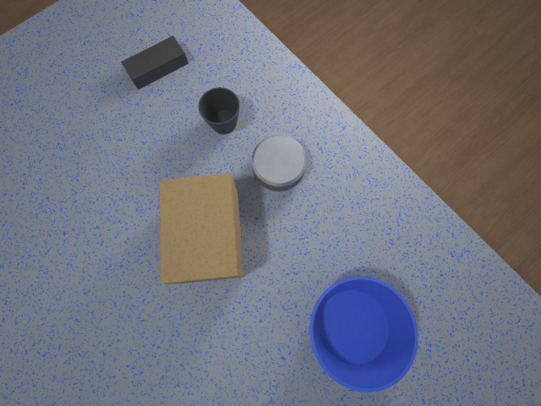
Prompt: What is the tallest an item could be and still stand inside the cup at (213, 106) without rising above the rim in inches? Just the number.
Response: 1.9

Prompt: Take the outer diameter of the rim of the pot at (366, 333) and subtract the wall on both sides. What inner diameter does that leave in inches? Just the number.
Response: 5.1

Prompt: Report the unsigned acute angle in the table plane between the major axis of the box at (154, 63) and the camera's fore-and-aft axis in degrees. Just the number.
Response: 57

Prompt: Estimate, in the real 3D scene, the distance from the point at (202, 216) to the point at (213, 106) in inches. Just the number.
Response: 8.4

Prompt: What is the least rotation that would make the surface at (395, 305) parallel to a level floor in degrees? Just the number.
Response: 74

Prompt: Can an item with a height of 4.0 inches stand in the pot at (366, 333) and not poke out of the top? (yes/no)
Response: No.

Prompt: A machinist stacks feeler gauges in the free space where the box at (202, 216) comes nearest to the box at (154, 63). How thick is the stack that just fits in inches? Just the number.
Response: 8.4

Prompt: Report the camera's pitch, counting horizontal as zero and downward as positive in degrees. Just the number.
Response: 76

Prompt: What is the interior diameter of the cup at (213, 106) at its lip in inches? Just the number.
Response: 2.3

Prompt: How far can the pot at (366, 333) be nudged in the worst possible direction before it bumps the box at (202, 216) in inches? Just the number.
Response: 4.1

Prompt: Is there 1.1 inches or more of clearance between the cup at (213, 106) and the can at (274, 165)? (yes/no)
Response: Yes.

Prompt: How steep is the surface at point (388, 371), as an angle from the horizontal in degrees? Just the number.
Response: 75

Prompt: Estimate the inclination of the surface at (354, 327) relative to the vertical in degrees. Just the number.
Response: 90

